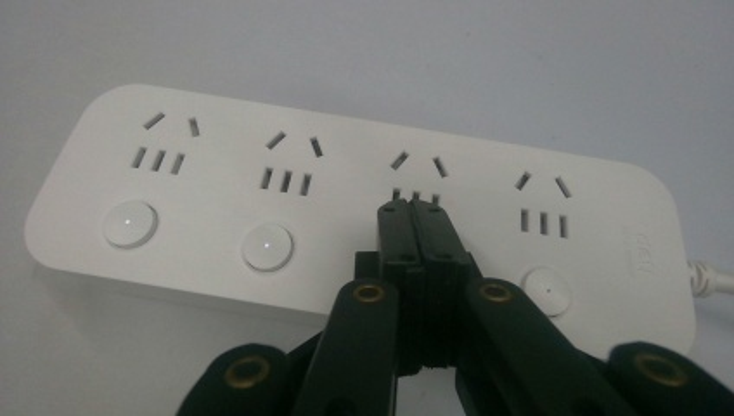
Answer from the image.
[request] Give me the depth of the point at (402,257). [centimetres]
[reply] I'd estimate 7.4 cm.
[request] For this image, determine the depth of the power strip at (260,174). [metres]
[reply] 0.121 m from the camera.
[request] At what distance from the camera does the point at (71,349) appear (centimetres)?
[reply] Estimated at 12.6 cm.
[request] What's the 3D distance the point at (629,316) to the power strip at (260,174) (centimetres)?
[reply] My estimate is 12.0 cm.
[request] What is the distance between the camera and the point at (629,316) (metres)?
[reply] Approximately 0.110 m.
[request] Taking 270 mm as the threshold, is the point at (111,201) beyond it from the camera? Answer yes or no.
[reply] no
